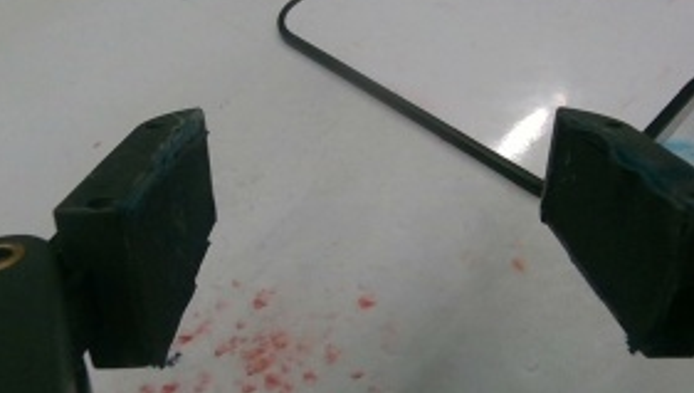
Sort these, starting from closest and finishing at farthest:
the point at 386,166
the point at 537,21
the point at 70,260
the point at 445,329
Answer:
1. the point at 70,260
2. the point at 445,329
3. the point at 386,166
4. the point at 537,21

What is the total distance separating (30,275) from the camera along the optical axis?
0.069 metres

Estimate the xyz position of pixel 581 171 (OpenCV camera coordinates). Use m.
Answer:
(0.044, -0.005, 0.099)

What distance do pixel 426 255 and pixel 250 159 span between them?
0.250 feet

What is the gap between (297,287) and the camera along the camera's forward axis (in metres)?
0.165

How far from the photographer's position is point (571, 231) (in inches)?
4.04

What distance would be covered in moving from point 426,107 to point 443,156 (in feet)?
0.073

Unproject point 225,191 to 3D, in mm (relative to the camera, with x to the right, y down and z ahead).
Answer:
(-43, -2, 192)

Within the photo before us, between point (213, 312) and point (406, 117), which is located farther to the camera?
point (406, 117)

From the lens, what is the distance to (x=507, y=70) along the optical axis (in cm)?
19.6

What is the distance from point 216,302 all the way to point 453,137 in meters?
0.095

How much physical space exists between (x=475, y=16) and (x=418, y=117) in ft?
0.191

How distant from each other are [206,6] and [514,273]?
19.8 cm

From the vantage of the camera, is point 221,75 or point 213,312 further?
point 221,75

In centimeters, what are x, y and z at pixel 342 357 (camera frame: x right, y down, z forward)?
(-0.1, 4.5, 15.0)

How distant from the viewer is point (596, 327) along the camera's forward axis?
0.466 feet

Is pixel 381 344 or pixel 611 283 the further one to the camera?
pixel 381 344

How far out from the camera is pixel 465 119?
0.612ft

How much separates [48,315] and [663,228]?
0.274ft

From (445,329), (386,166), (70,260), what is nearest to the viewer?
(70,260)

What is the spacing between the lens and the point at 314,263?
0.169 metres

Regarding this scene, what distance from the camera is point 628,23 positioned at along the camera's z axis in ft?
0.651

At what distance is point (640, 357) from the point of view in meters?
0.136
